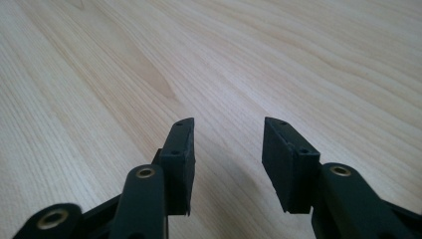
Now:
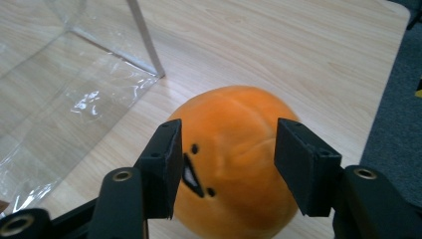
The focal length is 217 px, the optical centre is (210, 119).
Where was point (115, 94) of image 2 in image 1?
[279, 63]
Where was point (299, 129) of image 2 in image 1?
on the gripper
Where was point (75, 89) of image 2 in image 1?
[206, 43]
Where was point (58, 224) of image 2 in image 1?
on the gripper
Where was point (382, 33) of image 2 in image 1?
out of view
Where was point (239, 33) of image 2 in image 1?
out of view
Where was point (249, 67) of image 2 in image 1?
out of view
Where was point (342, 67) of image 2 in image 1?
out of view
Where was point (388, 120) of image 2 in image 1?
out of view
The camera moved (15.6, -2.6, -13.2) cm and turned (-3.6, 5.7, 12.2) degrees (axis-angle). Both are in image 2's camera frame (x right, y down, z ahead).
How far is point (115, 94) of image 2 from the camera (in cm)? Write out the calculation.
Same point in image 1: (279, 63)
Lens distortion: small
Without the rotation = (279, 63) rotated by (3.6, -5.7, -12.2) degrees = (243, 39)
Shift in x = 243 − 115 = 128 px
Pixels from centre = 243 − 210 = 33 px
Depth = (focal length × move right − pixels from centre × move ahead) / shift = (217 × 15.6 − 33 × (-13.2)) / 128 = (3385.2 − (-435.6)) / 128 = 3820.8 / 128 = 29.9 cm
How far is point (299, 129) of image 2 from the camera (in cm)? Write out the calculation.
Same point in image 1: it moves with the camera, so can't triangulate
Depth ≈ 8.9 cm
